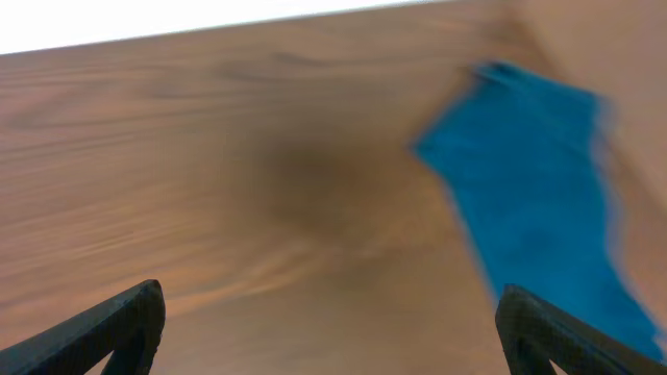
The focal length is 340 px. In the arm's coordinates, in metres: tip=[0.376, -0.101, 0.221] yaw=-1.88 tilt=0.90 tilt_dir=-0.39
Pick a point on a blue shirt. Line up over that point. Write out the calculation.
Blue shirt: at (542, 198)
Going straight down, the gripper lands at: (305, 341)
Gap right in the image ≈ 0.269 m
Gap up in the image ≈ 0.154 m
Image right, in the arm's axes = (cos(yaw), sin(yaw)) = (cos(-1.88), sin(-1.88)) = (-0.304, -0.953)
Image up, in the arm's axes = (-sin(yaw), cos(yaw)) = (0.953, -0.304)
Move = gap right * image right + gap up * image up = 0.269 * (-0.304, -0.953) + 0.154 * (0.953, -0.304) = (0.065, -0.303) m
Target = tip + move = (0.376, -0.101) + (0.065, -0.303) = (0.441, -0.404) m
Distance to move = sqrt(0.065^2 + (-0.303)^2) = 0.310 m
Already lined up (within 0.02 m)? 0.310 >= 0.02, so no
